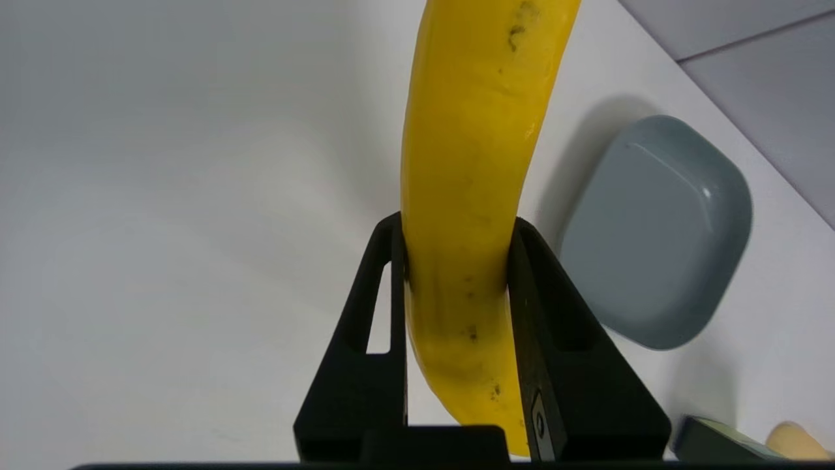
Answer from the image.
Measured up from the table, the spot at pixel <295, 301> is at 0.0 cm.
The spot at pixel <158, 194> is 0.0 cm above the table.
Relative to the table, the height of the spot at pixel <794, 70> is 5.2 cm.
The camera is 23.5 cm above the table.
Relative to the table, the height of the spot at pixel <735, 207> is 1.7 cm.
